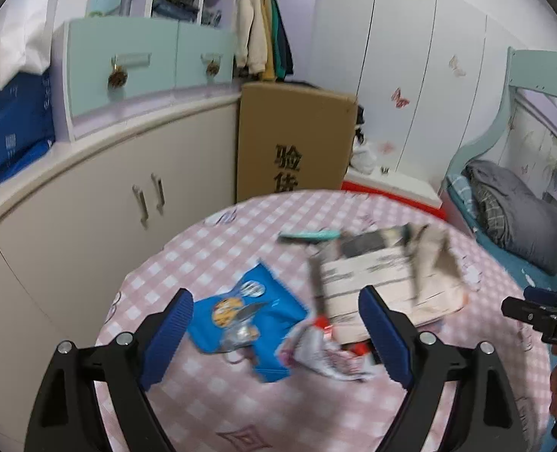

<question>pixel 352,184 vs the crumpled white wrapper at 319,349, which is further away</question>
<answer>I think pixel 352,184.</answer>
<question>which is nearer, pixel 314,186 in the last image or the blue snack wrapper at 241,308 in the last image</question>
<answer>The blue snack wrapper at 241,308 in the last image sits closer.</answer>
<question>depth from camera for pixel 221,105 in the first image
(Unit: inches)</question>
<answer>28.4 inches.</answer>
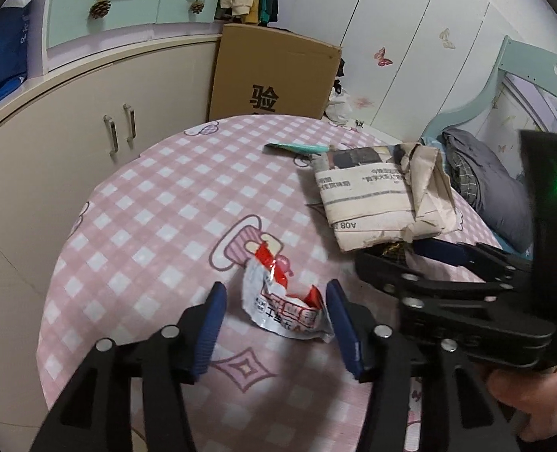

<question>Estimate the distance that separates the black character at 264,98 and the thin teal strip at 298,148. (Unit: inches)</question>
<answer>That's roughly 27.0 inches.</answer>
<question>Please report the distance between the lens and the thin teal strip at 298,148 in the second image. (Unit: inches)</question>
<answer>Roughly 9.2 inches from the viewpoint.</answer>
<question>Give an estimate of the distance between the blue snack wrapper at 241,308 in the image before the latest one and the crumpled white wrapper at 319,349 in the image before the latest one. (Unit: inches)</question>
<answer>Around 2.5 inches.</answer>
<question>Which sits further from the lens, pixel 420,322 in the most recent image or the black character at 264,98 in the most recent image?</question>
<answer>Farther: the black character at 264,98 in the most recent image</answer>
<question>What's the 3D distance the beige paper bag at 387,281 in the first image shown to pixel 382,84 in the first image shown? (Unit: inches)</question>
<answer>Best guess: 56.7 inches.</answer>
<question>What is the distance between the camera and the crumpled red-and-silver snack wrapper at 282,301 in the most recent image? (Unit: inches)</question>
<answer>Roughly 5.0 inches from the viewpoint.</answer>
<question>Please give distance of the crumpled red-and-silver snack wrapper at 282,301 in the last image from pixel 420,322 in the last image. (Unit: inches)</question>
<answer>Approximately 2.9 inches.</answer>
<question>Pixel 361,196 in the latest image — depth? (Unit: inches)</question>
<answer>I'd say 6.9 inches.</answer>
